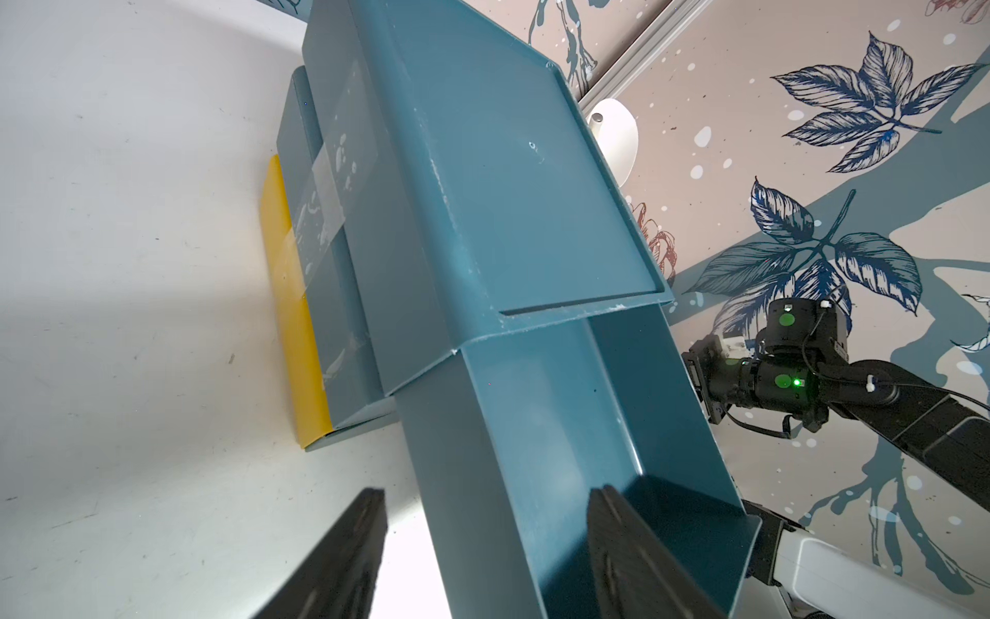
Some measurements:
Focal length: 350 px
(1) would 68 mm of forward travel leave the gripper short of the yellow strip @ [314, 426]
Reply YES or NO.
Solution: YES
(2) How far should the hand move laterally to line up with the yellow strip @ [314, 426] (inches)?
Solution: left by 4.5
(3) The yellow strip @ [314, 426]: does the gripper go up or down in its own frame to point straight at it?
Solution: down
